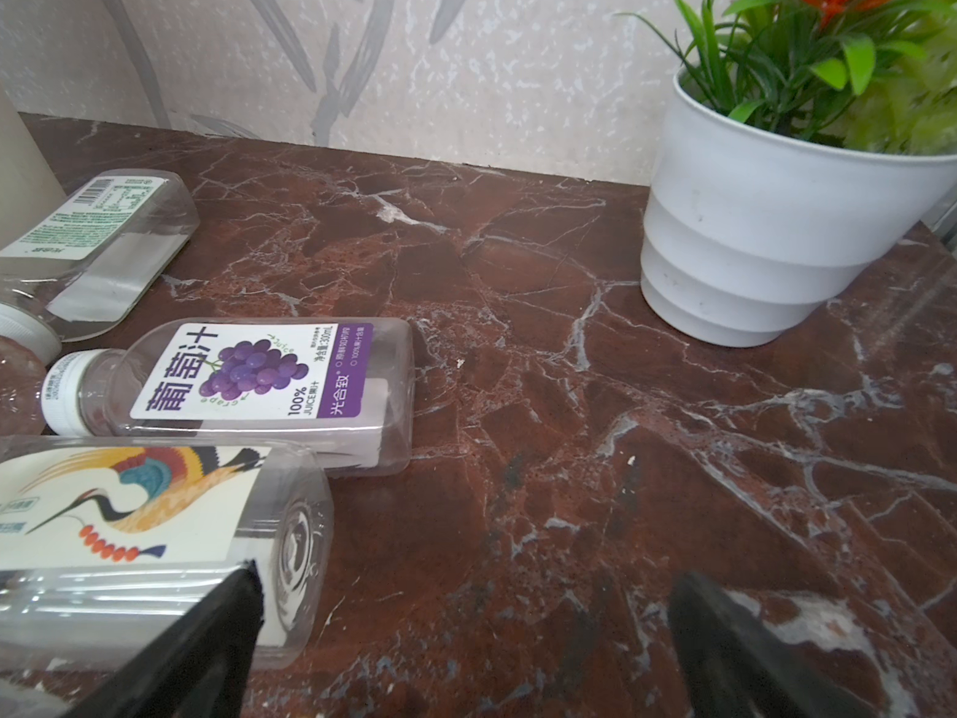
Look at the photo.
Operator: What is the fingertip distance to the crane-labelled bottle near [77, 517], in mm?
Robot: 114 mm.
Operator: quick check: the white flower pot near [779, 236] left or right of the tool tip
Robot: Right.
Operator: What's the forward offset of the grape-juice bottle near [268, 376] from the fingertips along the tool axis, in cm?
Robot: 9.9 cm.
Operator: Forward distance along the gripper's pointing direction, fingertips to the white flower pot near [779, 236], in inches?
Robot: 4.9 in.
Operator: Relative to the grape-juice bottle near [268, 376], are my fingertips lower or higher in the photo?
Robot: Lower.
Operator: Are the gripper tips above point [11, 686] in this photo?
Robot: Yes.
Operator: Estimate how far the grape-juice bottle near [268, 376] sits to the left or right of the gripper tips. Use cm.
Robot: Left: 8.3 cm.
